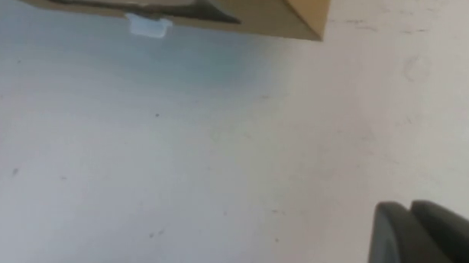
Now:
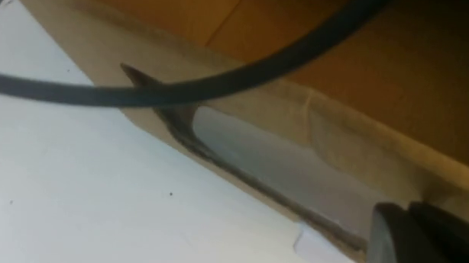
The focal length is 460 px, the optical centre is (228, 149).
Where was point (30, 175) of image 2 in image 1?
[16, 32]
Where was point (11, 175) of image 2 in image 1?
[3, 38]
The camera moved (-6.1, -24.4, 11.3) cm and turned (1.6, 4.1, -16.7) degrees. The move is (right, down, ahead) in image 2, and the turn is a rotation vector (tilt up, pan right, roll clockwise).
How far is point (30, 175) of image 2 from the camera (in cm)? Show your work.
Same point in image 1: (16, 32)
Lens distortion: small
Corrected for the turn = (16, 32) rotated by (-1.6, -4.1, 16.7) degrees = (20, -20)
Disparity in y = -20 - 175 = -195 px
Pixels from centre = -20 - 149 = -169 px
Depth = (focal length · move down - pixels from centre · move ahead) / disparity = (460 · (-24.4) - (-169) · 11.3) / (-195) = (-11224 - (-1909.7)) / (-195) = -9314.3 / (-195) = 47.8 cm
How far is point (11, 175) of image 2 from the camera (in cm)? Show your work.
Same point in image 1: (3, 38)
Lens distortion: small
Corrected for the turn = (3, 38) rotated by (-1.6, -4.1, 16.7) degrees = (5, -19)
Disparity in y = -19 - 175 = -194 px
Pixels from centre = -19 - 149 = -168 px
Depth = (focal length · move down - pixels from centre · move ahead) / disparity = (460 · (-24.4) - (-168) · 11.3) / (-194) = (-11224 - (-1898.4)) / (-194) = -9325.6 / (-194) = 48.1 cm
